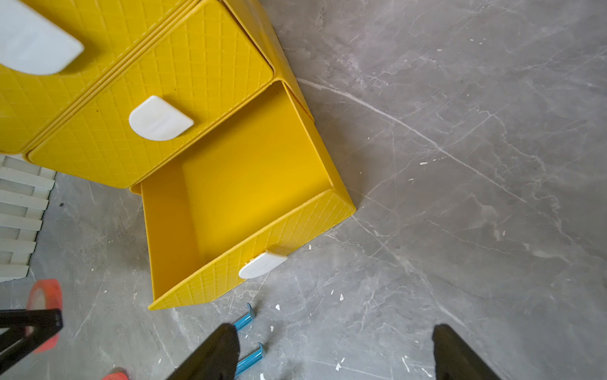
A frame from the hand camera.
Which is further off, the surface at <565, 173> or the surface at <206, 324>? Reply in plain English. Looks like the surface at <206, 324>.
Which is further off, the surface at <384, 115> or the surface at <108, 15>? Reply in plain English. Looks like the surface at <384, 115>.
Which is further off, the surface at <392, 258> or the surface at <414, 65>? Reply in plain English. Looks like the surface at <414, 65>.
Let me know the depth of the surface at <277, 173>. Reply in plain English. Close to 28.5 centimetres.
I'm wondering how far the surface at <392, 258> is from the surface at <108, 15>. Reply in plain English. Roughly 24.3 centimetres in a straight line.
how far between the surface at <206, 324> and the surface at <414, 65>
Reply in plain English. roughly 32.6 centimetres
